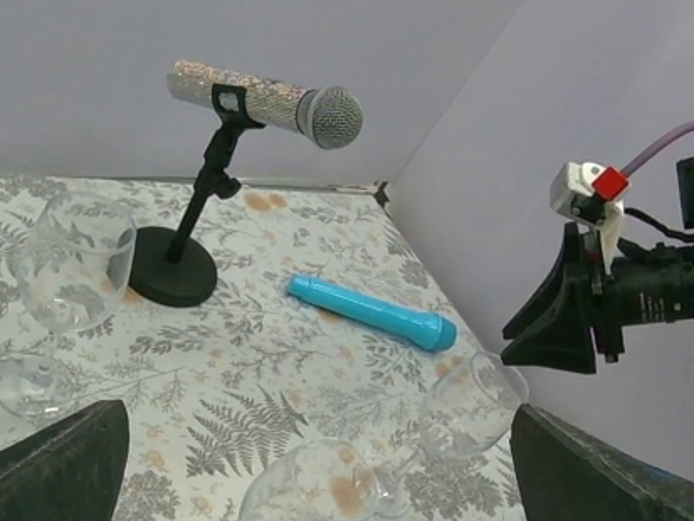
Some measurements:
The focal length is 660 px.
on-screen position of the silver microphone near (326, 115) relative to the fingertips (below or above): above
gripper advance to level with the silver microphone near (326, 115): 0.40 m
